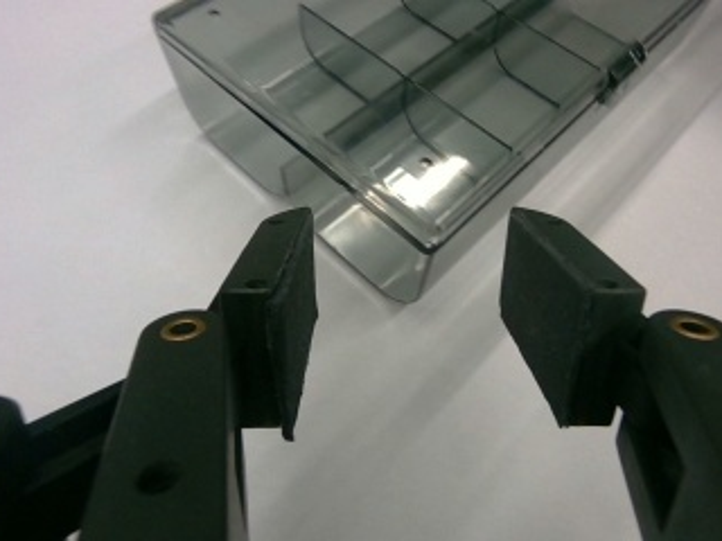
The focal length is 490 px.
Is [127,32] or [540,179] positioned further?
[127,32]

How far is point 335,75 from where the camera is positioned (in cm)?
21.5

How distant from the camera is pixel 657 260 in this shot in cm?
17.5

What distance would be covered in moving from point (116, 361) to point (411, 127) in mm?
138

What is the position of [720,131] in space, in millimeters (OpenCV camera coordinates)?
(158, -61, 207)

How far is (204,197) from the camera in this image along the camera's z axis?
18.6 cm

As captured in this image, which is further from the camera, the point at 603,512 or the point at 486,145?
the point at 486,145

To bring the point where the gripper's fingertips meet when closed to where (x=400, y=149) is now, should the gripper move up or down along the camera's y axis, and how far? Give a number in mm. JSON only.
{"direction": "up", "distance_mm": 55}

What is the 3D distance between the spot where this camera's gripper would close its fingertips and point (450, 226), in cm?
2.5

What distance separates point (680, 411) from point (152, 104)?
0.22 m

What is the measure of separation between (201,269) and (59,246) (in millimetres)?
52

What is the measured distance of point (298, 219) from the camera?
100 millimetres

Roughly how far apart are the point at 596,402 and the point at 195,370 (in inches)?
2.49

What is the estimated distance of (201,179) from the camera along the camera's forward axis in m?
0.19

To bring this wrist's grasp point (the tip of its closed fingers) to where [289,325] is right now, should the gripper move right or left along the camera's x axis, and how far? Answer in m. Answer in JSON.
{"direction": "left", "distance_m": 0.026}

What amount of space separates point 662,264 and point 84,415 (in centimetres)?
18.3

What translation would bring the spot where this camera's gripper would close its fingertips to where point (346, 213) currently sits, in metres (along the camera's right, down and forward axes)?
(-0.018, -0.023, 0.032)

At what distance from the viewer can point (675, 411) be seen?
60mm

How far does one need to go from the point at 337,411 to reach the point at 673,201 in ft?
0.50

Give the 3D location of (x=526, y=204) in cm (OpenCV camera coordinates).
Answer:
(6.4, -2.6, 18.7)

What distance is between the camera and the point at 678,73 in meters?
0.23

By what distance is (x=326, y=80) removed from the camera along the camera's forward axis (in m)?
0.21

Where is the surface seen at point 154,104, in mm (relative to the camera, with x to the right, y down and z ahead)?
(-88, -71, 209)

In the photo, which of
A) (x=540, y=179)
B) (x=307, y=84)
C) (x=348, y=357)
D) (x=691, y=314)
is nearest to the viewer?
(x=691, y=314)

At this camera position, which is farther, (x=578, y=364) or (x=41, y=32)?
(x=41, y=32)

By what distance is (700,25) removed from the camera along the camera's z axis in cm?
24.4

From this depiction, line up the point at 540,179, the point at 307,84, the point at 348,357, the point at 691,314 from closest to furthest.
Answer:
the point at 691,314 < the point at 348,357 < the point at 540,179 < the point at 307,84
